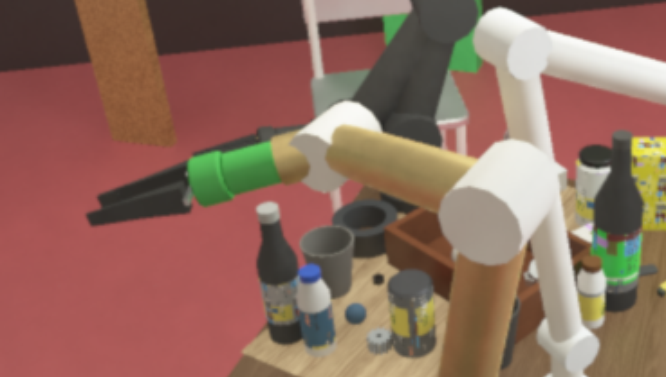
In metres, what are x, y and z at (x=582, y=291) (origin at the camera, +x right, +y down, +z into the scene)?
(0.373, 0.157, 1.332)

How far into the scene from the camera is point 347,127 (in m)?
1.064

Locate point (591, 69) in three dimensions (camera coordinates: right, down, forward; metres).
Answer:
(0.266, -0.124, 0.912)

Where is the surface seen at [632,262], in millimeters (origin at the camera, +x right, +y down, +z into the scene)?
(454, 115, 1336)

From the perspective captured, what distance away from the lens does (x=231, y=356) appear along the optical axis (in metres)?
2.548

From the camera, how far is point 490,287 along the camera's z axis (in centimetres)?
81.8

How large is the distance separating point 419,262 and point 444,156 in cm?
63.9

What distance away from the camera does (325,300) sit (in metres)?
1.347

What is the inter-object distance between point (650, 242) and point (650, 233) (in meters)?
0.028

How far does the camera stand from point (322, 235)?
151.9cm

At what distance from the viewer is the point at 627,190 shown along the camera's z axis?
4.198 ft

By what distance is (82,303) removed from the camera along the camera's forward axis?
283.2 centimetres

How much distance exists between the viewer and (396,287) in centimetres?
131.3

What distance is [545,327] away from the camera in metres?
1.176

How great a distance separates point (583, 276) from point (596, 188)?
0.248 metres
